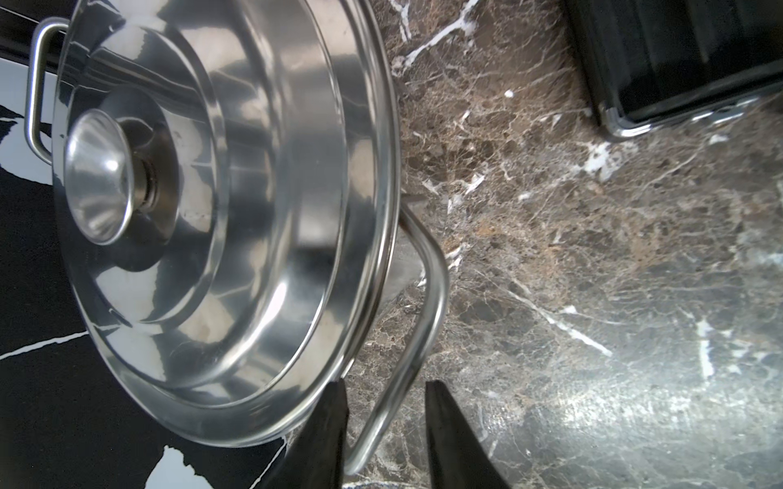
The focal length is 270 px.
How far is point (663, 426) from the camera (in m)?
0.20
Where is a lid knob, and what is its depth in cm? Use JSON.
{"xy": [104, 177], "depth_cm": 12.9}
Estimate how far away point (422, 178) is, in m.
0.26
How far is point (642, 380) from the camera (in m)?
0.20
